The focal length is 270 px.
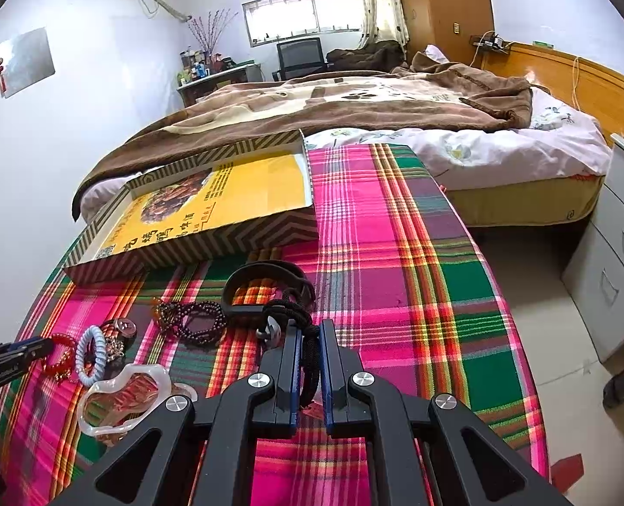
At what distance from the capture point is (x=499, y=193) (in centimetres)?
53.6

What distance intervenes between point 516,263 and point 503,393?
89.3cm

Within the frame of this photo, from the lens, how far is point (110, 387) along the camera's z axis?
113 millimetres

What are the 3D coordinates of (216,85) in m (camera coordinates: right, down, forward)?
(-0.919, -1.652, 2.115)

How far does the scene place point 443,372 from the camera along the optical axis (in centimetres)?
13.0

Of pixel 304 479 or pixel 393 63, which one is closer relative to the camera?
pixel 304 479

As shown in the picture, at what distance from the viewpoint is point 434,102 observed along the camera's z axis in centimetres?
78.5

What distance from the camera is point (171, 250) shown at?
222 mm

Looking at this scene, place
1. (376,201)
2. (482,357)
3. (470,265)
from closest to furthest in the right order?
1. (482,357)
2. (470,265)
3. (376,201)

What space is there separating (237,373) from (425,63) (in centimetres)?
204.4

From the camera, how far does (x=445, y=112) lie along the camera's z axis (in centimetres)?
68.1

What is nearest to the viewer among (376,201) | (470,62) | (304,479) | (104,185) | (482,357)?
(304,479)

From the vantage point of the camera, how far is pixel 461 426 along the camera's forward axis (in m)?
0.049

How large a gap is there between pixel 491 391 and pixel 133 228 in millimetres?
422

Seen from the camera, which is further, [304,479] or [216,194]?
[216,194]

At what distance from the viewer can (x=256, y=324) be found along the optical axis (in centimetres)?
16.9

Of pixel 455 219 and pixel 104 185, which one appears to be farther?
pixel 104 185

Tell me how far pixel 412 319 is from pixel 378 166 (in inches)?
8.93

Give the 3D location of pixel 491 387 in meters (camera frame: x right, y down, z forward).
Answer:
(0.105, 0.078, 0.114)

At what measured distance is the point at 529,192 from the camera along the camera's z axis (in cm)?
52.0

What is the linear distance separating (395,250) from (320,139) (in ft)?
1.452

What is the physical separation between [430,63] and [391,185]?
5.868 ft

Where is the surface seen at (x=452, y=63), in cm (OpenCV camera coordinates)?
(91.0, -123.9, 121.7)
